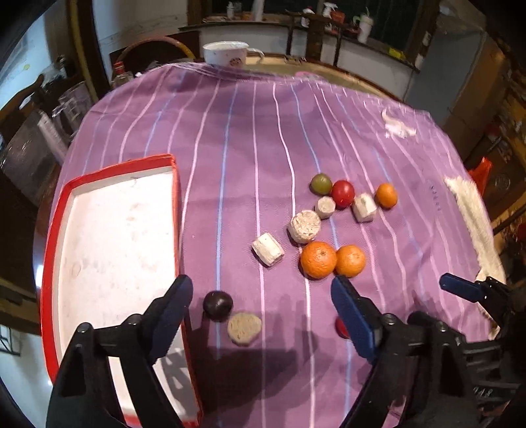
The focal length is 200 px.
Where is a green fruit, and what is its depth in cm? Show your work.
Location: (321, 184)
Opposite edges: (311, 179), (331, 189)
Apparent size = √((331 − 311)² + (189 − 179)²) = 22 px
Actual size ≈ 2.7 cm
Distance = focal length × actual size ÷ apparent size = 200 × 2.7 ÷ 22 = 24.5 cm
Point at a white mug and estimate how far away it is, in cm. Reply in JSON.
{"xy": [227, 53], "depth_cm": 30.9}
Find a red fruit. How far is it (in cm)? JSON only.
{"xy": [343, 194], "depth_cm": 22.5}
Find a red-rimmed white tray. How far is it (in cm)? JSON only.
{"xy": [111, 237], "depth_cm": 19.5}
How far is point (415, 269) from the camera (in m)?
0.204
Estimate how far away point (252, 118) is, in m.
0.318
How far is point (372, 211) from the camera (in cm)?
21.6
